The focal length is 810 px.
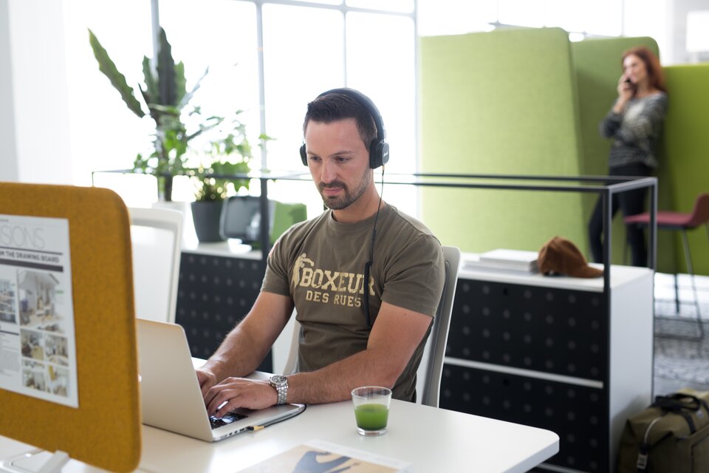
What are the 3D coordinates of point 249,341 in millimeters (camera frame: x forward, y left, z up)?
(1839, 239, -239)

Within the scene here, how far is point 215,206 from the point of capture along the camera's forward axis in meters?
3.50

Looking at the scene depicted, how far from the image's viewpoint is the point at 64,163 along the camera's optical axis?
4191 mm

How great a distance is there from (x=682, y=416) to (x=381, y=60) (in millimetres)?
5147

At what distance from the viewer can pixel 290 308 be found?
193 cm

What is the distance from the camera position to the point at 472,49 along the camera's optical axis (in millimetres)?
5148

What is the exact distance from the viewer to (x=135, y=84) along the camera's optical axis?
4.07 metres

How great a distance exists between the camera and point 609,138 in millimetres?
5172

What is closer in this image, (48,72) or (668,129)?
(48,72)

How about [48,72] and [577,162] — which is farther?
[577,162]

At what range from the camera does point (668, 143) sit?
5090 mm

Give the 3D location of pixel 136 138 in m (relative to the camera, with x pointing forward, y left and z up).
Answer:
(5.00, 1.35, 0.61)

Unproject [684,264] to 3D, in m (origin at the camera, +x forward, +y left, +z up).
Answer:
(5.15, -2.11, -0.18)

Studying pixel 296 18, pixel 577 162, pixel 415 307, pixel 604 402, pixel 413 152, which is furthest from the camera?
pixel 413 152

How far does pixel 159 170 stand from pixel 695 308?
359cm

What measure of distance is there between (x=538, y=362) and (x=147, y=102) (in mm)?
2334

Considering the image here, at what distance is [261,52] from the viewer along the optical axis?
18.8 ft

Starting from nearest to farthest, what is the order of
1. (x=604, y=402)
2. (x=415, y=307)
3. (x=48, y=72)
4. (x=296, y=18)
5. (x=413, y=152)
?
(x=415, y=307), (x=604, y=402), (x=48, y=72), (x=296, y=18), (x=413, y=152)

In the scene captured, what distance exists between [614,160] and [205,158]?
2.61m

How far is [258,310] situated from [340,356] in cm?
25

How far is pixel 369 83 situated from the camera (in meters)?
7.07

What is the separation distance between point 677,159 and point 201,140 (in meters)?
3.01

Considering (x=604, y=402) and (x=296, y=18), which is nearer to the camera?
(x=604, y=402)
